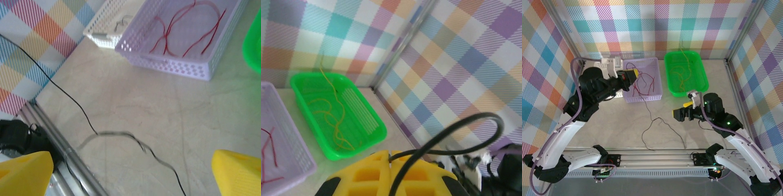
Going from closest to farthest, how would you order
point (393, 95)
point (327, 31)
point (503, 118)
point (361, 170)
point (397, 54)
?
point (361, 170), point (327, 31), point (503, 118), point (397, 54), point (393, 95)

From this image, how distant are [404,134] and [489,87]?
458 millimetres

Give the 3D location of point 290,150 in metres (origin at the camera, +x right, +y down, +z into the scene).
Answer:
(-0.294, 0.156, 0.475)

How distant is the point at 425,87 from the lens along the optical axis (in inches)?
33.14

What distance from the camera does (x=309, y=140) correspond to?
0.54 metres

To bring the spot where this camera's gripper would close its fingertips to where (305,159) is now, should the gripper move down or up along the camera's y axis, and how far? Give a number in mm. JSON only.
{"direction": "down", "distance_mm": 129}

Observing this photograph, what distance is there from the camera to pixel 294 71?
63.2 centimetres

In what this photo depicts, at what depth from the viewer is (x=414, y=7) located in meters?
0.75

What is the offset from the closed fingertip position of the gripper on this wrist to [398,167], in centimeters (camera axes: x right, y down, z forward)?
(0.3, -0.4, -2.1)

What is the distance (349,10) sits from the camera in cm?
58.0

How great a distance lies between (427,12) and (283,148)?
0.83 m

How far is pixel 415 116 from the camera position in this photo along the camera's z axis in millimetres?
886

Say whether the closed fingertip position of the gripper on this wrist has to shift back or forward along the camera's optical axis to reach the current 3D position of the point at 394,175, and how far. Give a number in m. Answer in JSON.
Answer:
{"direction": "back", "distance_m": 0.027}

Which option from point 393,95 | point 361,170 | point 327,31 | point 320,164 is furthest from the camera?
point 393,95

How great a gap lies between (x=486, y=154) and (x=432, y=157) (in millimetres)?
566

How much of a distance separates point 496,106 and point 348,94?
0.63m

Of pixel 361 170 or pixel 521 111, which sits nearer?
pixel 361 170

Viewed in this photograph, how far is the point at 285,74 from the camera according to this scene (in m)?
0.62

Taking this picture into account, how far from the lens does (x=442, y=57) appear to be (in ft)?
2.53

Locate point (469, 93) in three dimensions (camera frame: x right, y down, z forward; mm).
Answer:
(354, -21, 705)

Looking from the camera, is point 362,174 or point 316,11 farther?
point 316,11

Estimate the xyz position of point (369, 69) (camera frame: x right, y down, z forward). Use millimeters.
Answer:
(-110, -163, 904)

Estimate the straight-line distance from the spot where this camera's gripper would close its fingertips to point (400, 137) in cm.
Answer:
74.0

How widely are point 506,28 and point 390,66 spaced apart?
0.56 metres

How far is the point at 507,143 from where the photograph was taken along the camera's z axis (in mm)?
626

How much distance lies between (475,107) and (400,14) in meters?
0.54

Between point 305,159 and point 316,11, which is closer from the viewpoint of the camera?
point 305,159
